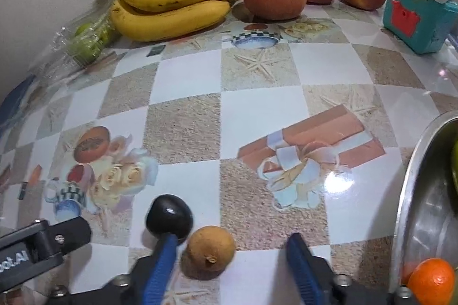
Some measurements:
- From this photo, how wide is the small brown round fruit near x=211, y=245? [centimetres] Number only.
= 2.6
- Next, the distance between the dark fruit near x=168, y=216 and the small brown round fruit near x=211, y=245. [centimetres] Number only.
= 3.1
